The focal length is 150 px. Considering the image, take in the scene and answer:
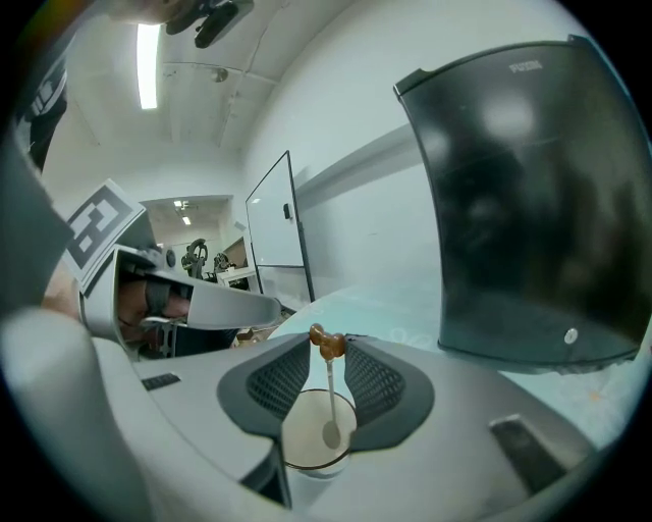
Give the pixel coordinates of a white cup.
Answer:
(317, 433)

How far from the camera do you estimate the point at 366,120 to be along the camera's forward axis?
65.0cm

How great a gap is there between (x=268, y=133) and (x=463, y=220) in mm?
2138

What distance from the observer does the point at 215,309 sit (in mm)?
80

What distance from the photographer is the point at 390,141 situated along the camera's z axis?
655 millimetres

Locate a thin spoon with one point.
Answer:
[330,382]

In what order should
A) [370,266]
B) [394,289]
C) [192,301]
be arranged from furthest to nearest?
[370,266], [394,289], [192,301]

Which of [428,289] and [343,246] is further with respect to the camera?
[343,246]

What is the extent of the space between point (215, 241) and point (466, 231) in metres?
6.405

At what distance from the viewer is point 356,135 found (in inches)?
28.24

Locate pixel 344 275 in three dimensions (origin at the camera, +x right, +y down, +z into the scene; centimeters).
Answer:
(14.2, 12.5, 121.6)

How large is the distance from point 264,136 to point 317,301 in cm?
209.2

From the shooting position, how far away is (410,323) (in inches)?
13.28

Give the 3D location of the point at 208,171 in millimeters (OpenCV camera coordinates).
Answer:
(-2097, -1563, 2095)

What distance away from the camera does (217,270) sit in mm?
3519

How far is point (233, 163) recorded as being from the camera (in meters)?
2.375

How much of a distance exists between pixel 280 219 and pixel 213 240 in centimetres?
526.2

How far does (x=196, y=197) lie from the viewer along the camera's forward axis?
2.064m
